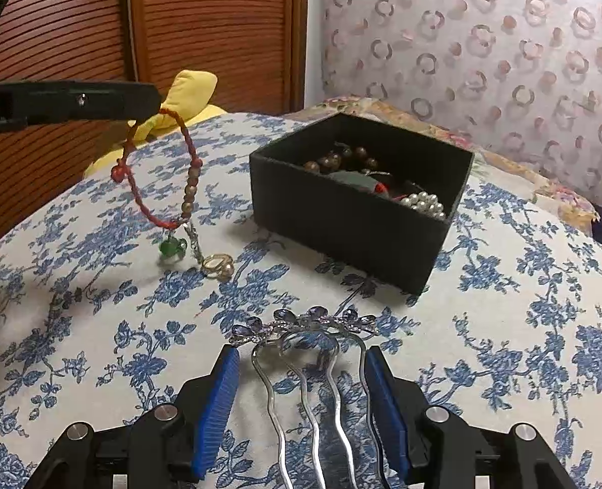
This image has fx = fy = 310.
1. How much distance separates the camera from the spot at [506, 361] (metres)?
The camera is 0.139 m from the spot at [506, 361].
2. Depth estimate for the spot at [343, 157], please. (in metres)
Looks like 0.271 m.
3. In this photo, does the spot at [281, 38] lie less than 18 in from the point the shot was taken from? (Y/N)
N.
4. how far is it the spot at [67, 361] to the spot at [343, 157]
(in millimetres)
265 mm or so.
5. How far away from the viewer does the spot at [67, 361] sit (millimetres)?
It's roughly 133 mm from the lens.
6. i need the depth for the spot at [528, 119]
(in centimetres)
Approximately 142.2 cm.
